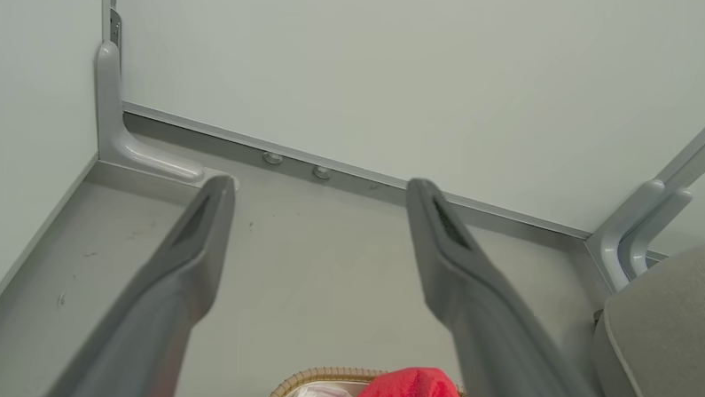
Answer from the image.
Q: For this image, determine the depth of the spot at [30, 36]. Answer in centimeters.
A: The depth is 34.2 centimeters.
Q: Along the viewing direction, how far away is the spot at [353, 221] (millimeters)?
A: Approximately 802 millimeters.
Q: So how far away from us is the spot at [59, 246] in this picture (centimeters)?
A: Roughly 55.8 centimeters.
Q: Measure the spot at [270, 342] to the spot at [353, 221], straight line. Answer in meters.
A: My estimate is 0.287 meters.
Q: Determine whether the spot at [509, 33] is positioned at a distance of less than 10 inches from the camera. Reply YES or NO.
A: NO
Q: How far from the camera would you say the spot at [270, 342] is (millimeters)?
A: The depth is 586 millimeters.
